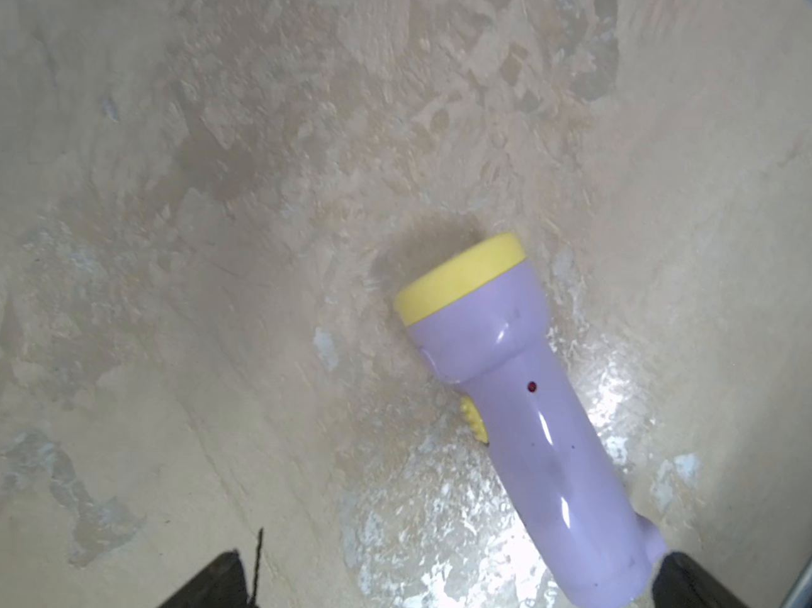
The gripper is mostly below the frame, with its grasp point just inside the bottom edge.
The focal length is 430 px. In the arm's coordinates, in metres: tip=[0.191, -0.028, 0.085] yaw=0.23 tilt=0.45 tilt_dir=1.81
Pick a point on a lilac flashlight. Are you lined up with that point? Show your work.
Lilac flashlight: pixel (515, 427)
Where the gripper would land: (455, 476)
Error right in the picture ≈ 0.019 m
Error up in the picture ≈ 0.025 m
Picture right, in the arm's axes = (cos(yaw), sin(yaw)) = (cos(0.23), sin(0.23)) = (0.974, 0.228)
Picture up, in the arm's axes = (-sin(yaw), cos(yaw)) = (-0.228, 0.974)
Move = error right · picture right + error up · picture up = 0.019 · (0.974, 0.228) + 0.025 · (-0.228, 0.974) = (0.013, 0.029) m
Goal = tip + move = (0.191, -0.028) + (0.013, 0.029) = (0.204, 0.001) m
Length of the move = √(0.013² + 0.029²) = 0.032 m
Lined up (within 0.02 m)? 0.032 ≥ 0.02, so no
